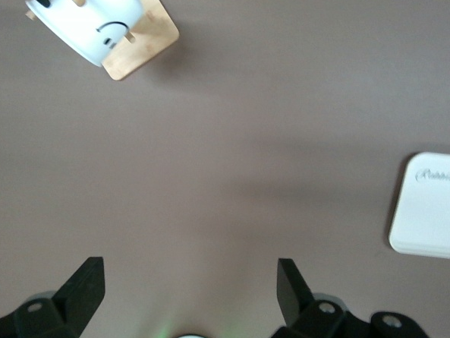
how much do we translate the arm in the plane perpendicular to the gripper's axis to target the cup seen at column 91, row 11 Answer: 11.1 cm left and 20.4 cm up
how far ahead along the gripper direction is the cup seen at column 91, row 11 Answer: 15.3 cm
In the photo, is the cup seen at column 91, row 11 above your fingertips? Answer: yes
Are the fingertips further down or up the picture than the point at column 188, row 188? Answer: down
